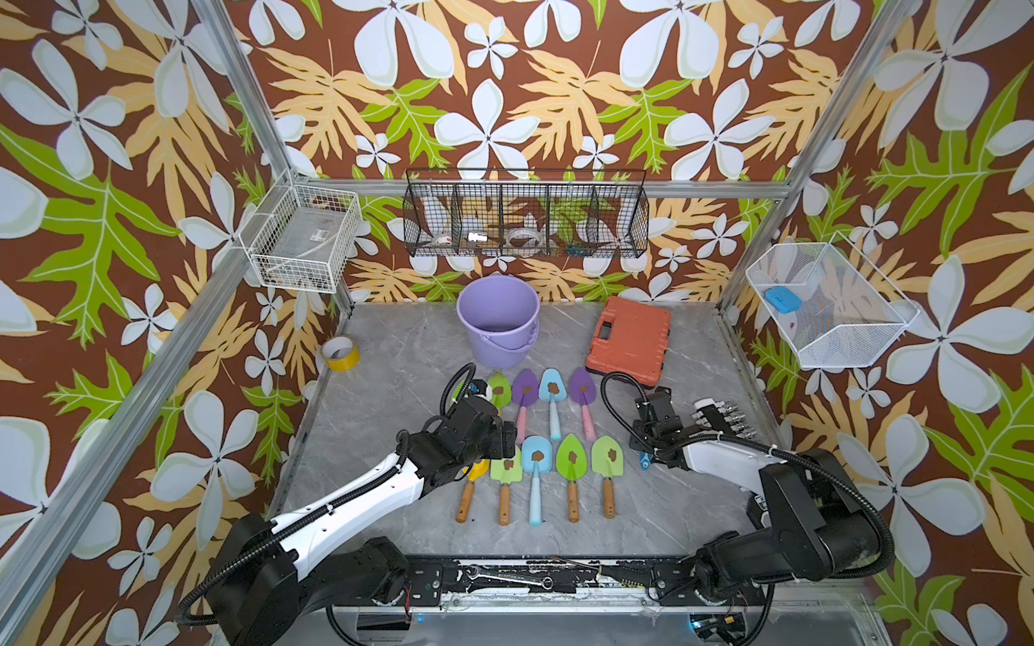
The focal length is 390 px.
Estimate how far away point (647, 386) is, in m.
1.01
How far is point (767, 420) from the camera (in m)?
1.02
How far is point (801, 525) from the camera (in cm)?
44.2
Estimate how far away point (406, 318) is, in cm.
119.4
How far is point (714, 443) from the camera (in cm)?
61.0
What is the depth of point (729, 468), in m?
0.57
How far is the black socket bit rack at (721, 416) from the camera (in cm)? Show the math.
Endpoints: (694, 408), (748, 423)
Real size ~ 13.4 cm
Size in pixels = sqrt((748 - 694)**2 + (423 - 408)**2) = 56 px
Distance = focal length * real size / size in pixels = 390 * 13.4 / 56 = 93.3 cm
